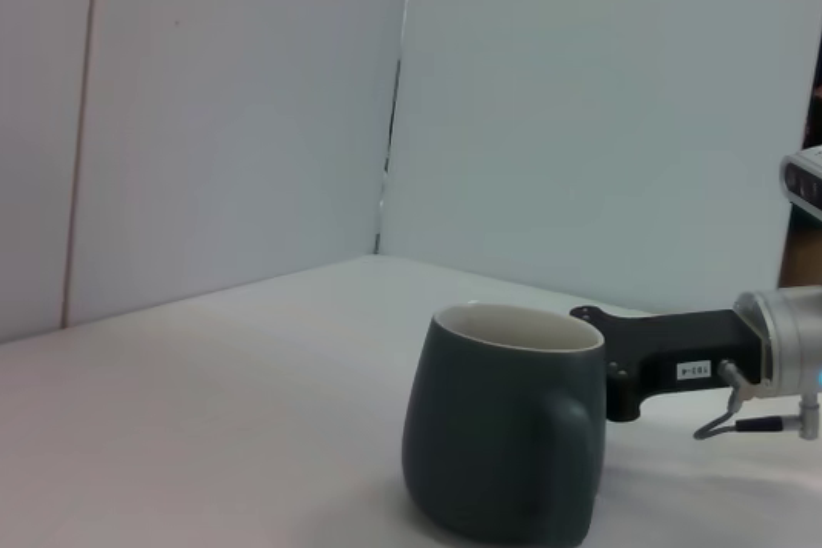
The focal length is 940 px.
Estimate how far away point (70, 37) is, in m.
0.579
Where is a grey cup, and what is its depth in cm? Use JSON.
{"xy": [502, 451], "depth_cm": 39.9}
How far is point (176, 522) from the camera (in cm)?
39.3
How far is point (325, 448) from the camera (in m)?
0.484
